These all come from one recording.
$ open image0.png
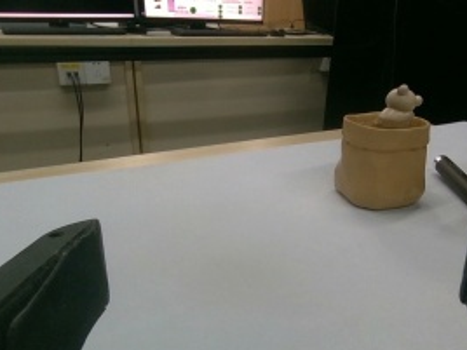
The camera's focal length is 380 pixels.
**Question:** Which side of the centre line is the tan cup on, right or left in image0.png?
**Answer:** Right

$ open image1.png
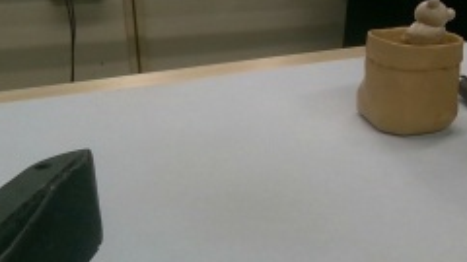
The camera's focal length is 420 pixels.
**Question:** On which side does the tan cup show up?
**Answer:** Right

